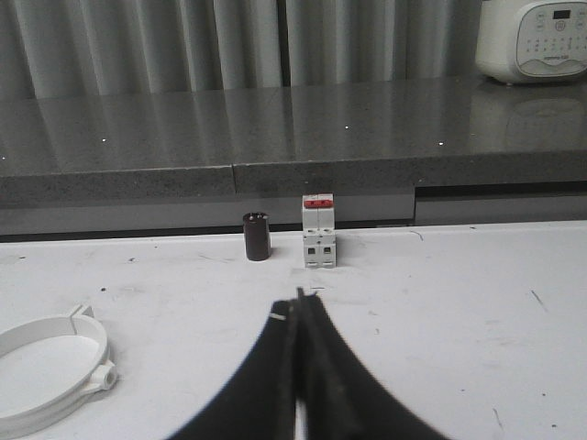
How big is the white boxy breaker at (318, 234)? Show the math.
Real size: about 8.0 cm
Opposite edges: (317, 194), (320, 265)
Size in pixels = sqrt((320 - 317)^2 + (265 - 194)^2) = 71 px
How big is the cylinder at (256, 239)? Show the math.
Real size: about 5.7 cm
Opposite edges: (255, 212), (258, 261)
Size in pixels = sqrt((258 - 255)^2 + (261 - 212)^2) = 49 px
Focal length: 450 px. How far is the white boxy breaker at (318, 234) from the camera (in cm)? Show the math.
Distance = focal length * real size / size in pixels = 450 * 8.0 / 71 = 50.7 cm
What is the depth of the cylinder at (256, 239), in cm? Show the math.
Distance = focal length * real size / size in pixels = 450 * 5.7 / 49 = 52.3 cm
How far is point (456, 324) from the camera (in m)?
0.40
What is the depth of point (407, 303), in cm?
43.7
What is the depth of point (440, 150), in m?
0.57
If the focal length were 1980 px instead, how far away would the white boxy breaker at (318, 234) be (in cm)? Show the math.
Distance = focal length * real size / size in pixels = 1980 * 8.0 / 71 = 223.1 cm
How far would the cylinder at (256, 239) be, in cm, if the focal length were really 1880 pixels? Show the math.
Distance = focal length * real size / size in pixels = 1880 * 5.7 / 49 = 218.7 cm
